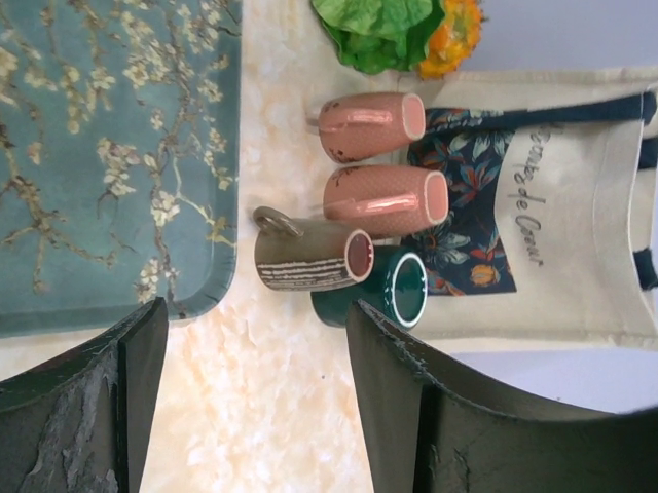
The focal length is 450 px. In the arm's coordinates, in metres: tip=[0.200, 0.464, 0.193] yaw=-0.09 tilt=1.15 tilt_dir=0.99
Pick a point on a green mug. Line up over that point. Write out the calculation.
Green mug: pixel (394, 288)
Going straight down, the gripper lands at: (53, 294)
Gap right in the image ~ 0.272 m
Gap up in the image ~ 0.002 m
Image right, in the arm's axes = (cos(yaw), sin(yaw)) = (cos(-0.09), sin(-0.09)) = (0.996, -0.090)
Image up, in the arm's axes = (-sin(yaw), cos(yaw)) = (0.090, 0.996)
Move = gap right * image right + gap up * image up = 0.272 * (0.996, -0.090) + 0.002 * (0.090, 0.996) = (0.271, -0.022) m
Target = tip + move = (0.200, 0.464) + (0.271, -0.022) = (0.471, 0.442) m
Length of the move = sqrt(0.271**2 + (-0.022)**2) = 0.272 m
Lined up already (within 0.02 m)? 0.272 >= 0.02, so no
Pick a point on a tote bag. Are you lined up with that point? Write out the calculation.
Tote bag: pixel (574, 205)
Going straight down, the gripper lands at: (53, 294)
Gap right in the image ~ 0.326 m
Gap up in the image ~ 0.072 m
Image right, in the arm's axes = (cos(yaw), sin(yaw)) = (cos(-0.09), sin(-0.09)) = (0.996, -0.090)
Image up, in the arm's axes = (-sin(yaw), cos(yaw)) = (0.090, 0.996)
Move = gap right * image right + gap up * image up = 0.326 * (0.996, -0.090) + 0.072 * (0.090, 0.996) = (0.331, 0.042) m
Target = tip + move = (0.200, 0.464) + (0.331, 0.042) = (0.531, 0.506) m
Length of the move = sqrt(0.331**2 + 0.042**2) = 0.334 m
Lined up (within 0.02 m)? 0.334 >= 0.02, so no
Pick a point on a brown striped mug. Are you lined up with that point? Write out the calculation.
Brown striped mug: pixel (311, 257)
Going straight down, the gripper lands at: (53, 294)
Gap right in the image ~ 0.174 m
Gap up in the image ~ 0.027 m
Image right, in the arm's axes = (cos(yaw), sin(yaw)) = (cos(-0.09), sin(-0.09)) = (0.996, -0.090)
Image up, in the arm's axes = (-sin(yaw), cos(yaw)) = (0.090, 0.996)
Move = gap right * image right + gap up * image up = 0.174 * (0.996, -0.090) + 0.027 * (0.090, 0.996) = (0.176, 0.011) m
Target = tip + move = (0.200, 0.464) + (0.176, 0.011) = (0.376, 0.475) m
Length of the move = sqrt(0.176**2 + 0.011**2) = 0.176 m
Lined up (within 0.02 m)? 0.176 >= 0.02, so no
